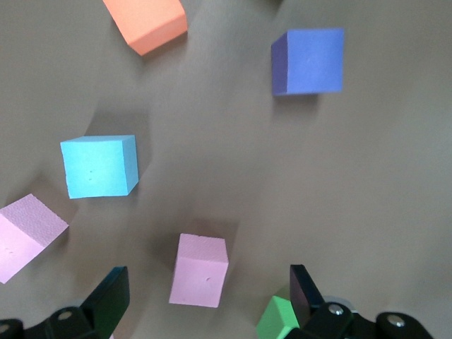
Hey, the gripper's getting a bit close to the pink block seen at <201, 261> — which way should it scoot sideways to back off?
Right

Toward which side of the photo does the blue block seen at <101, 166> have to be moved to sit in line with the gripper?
Right

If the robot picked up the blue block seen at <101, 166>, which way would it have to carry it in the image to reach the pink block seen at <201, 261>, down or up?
Down

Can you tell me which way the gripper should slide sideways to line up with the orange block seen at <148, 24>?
Left

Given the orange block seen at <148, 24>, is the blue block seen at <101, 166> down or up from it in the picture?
Down

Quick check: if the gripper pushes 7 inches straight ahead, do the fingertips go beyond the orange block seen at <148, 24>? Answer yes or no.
Yes

